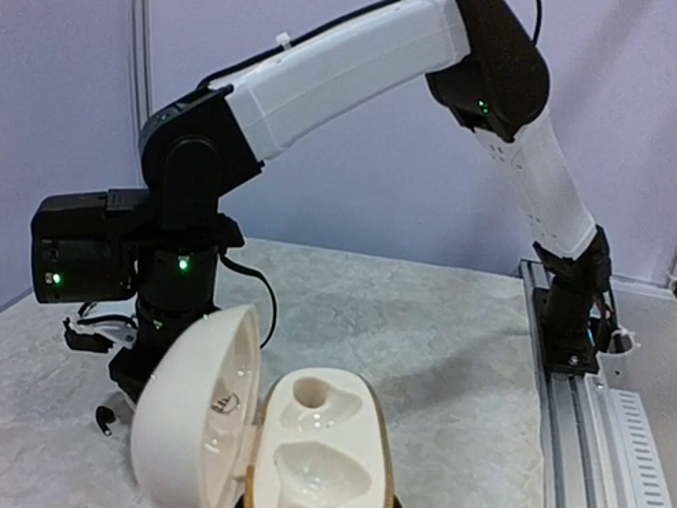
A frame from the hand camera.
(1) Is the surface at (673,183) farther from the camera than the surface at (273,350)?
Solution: yes
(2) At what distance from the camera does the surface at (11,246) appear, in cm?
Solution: 59.9
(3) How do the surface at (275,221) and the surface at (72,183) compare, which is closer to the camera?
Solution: surface at (72,183)
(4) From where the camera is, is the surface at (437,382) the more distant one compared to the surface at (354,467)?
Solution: yes
